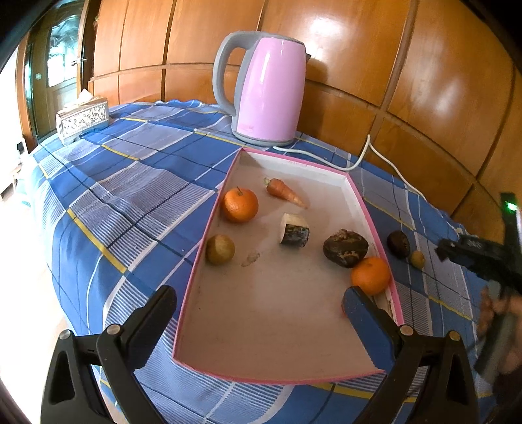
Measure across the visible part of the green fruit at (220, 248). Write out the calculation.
Actual size ≈ 2.6 cm
Opposite edges: (220, 234), (220, 264)
Size in pixels = 264 - 234 = 30 px
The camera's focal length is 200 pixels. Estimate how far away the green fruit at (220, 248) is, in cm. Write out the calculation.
Depth = focal length · actual size / size in pixels = 200 · 2.6 / 30 = 17.3 cm
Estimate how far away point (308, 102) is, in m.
0.454
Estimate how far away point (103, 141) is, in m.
0.339
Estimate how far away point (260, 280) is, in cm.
17.6
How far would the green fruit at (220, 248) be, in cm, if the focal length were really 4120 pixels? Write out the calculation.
Depth = focal length · actual size / size in pixels = 4120 · 2.6 / 30 = 357.1 cm
